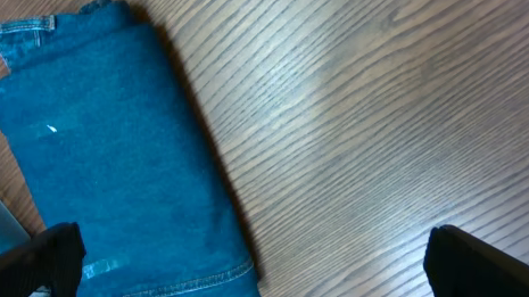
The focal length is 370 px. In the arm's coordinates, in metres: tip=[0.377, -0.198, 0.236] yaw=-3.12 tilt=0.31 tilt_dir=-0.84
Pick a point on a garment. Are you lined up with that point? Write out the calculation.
Garment: pixel (91, 110)
Where the gripper would land: (310, 96)
Error right in the image ≈ -0.180 m
Error up in the image ≈ -0.010 m
Image right, in the arm's axes = (cos(yaw), sin(yaw)) = (cos(-3.12), sin(-3.12)) = (-1.000, -0.022)
Image up, in the arm's axes = (-sin(yaw), cos(yaw)) = (0.022, -1.000)
Move = error right × image right + error up × image up = -0.180 × (-1.000, -0.022) + (-0.010) × (0.022, -1.000) = (0.180, 0.014) m
Target = tip + move = (0.377, -0.198) + (0.180, 0.014) = (0.557, -0.184) m
Length of the move = √(0.180² + 0.014²) = 0.181 m
Lined up (within 0.02 m)? 0.181 ≥ 0.02, so no
